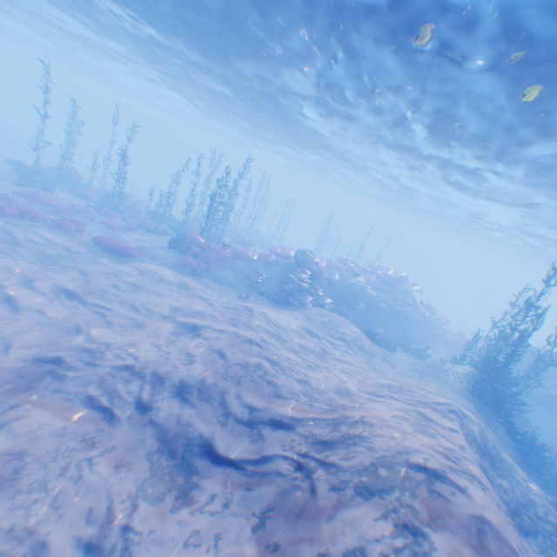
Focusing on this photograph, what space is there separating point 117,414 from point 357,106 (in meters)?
18.0

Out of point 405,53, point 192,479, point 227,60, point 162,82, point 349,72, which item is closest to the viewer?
point 192,479

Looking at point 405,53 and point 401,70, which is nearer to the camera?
point 405,53

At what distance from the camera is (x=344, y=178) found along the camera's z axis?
1596 inches

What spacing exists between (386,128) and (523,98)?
9900mm

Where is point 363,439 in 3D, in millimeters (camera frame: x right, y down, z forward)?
(1706, 3245, 5598)

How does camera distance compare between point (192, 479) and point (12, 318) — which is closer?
point (192, 479)

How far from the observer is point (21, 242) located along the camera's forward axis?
12.7m

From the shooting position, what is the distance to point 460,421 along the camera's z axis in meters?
8.08

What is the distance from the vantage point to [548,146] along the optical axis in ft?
39.3

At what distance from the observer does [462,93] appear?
11.0 metres

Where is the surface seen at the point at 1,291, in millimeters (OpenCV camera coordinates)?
(-9199, 419, 9242)

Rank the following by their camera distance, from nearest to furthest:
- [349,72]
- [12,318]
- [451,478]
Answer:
[451,478], [12,318], [349,72]

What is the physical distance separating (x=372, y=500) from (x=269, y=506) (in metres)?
1.73

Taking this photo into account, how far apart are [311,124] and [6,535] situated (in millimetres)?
25548

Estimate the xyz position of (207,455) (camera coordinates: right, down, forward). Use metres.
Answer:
(-1.48, 3.69, 5.80)

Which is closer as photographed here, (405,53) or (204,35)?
(405,53)

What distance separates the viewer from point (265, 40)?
43.3 ft

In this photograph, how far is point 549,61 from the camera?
26.2 ft

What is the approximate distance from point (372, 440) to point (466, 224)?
38.7 meters

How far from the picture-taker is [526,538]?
636cm

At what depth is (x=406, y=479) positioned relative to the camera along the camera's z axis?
4484 mm

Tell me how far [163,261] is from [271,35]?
12.9m
